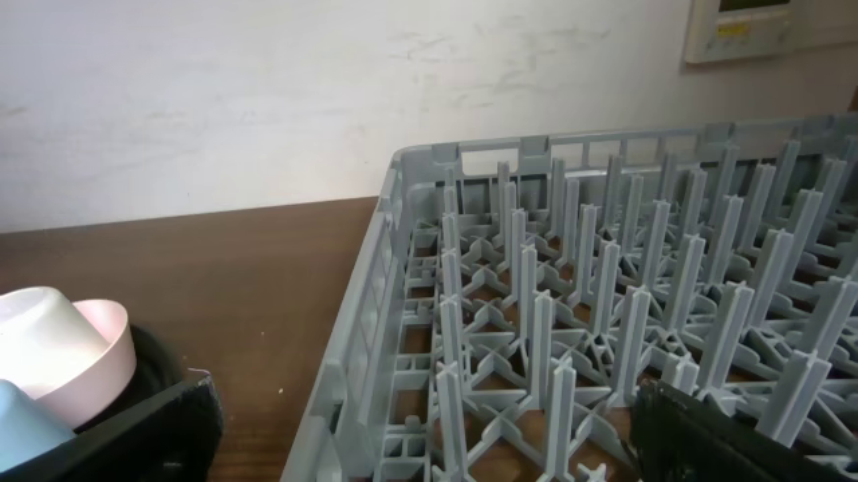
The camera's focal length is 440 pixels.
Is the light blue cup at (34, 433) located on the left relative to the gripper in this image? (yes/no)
Yes
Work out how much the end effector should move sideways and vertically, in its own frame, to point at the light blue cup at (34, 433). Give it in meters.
0.210m left; 0.119m down
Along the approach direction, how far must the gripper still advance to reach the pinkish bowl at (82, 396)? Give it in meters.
0.147m
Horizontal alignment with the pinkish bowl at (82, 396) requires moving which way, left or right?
Left
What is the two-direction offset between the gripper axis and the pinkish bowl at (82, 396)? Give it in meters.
0.232m left; 0.146m down
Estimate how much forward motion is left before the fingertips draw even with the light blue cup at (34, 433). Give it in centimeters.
9.4cm
